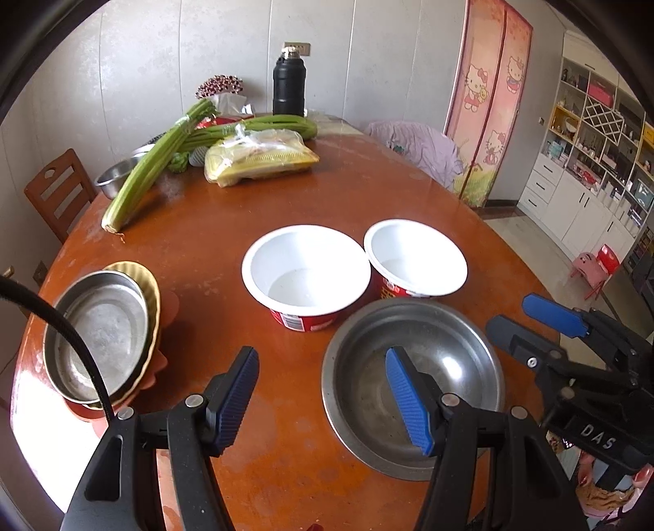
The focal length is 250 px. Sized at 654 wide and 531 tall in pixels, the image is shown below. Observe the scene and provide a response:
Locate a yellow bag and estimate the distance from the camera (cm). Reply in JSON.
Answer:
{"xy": [262, 159], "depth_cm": 40.2}

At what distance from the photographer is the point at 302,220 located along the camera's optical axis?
13.74 inches

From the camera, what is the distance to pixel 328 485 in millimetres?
140

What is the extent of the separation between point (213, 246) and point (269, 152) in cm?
22.9

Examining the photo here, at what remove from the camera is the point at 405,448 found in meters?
0.157

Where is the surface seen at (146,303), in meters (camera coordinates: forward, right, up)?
(0.181, -0.157, -0.016)

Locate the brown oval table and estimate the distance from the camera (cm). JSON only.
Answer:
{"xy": [368, 192], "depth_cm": 42.4}

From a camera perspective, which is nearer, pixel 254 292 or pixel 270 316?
pixel 254 292

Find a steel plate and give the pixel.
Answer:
(100,331)

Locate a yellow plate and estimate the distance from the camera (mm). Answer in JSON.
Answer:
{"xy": [151, 286], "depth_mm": 192}

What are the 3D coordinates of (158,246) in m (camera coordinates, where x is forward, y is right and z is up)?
(0.298, -0.237, 0.055)

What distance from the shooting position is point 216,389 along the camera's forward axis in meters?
0.082

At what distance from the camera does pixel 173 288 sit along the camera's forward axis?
9.92 inches

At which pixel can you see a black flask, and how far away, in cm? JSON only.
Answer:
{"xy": [289, 88], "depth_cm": 57.3}

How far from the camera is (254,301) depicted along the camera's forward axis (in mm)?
248

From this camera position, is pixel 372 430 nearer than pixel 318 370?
Yes

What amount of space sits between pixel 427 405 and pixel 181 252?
32.4 cm

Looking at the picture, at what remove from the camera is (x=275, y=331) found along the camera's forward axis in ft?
0.744

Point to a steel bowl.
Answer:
[117,176]

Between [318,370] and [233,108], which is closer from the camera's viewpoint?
[318,370]

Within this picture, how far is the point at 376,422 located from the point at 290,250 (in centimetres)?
18.0

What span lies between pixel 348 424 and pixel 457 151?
4.651 ft

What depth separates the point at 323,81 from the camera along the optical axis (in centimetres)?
91.3
